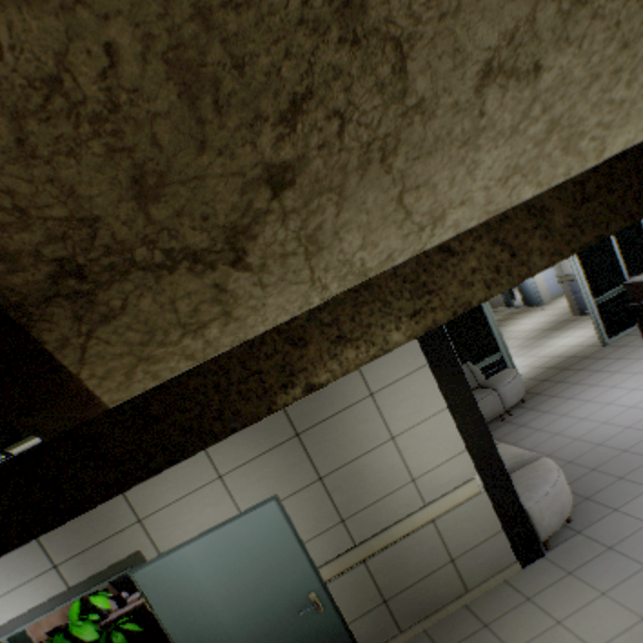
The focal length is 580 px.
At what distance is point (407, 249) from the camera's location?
2074mm

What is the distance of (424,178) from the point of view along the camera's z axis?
180 centimetres

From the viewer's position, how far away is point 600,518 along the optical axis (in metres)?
6.02

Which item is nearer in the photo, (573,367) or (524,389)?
(524,389)

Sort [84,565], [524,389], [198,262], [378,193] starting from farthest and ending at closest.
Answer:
[524,389], [84,565], [378,193], [198,262]

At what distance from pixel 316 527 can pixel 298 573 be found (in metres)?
0.47

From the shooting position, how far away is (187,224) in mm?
1460

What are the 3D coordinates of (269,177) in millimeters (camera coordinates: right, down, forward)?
(-122, -334, 1480)

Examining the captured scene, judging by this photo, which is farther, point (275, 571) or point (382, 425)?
point (382, 425)

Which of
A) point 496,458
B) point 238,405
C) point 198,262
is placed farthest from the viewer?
point 496,458

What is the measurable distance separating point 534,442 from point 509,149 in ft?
25.5

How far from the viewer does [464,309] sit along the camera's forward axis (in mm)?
2418

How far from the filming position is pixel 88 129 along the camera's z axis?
116 centimetres

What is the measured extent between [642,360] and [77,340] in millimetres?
10548

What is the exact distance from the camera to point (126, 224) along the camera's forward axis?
137 cm

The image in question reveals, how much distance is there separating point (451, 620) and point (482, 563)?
66cm

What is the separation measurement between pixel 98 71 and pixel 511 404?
33.5 ft

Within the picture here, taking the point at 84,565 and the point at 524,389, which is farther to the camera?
the point at 524,389

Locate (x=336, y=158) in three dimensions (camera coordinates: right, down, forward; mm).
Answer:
(42, -394, 1551)

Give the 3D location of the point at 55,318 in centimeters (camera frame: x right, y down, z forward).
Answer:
(-65, 0, 147)

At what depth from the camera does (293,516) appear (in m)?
5.36

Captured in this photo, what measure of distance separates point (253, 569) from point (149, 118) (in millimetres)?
4720

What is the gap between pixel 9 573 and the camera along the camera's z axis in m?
4.86
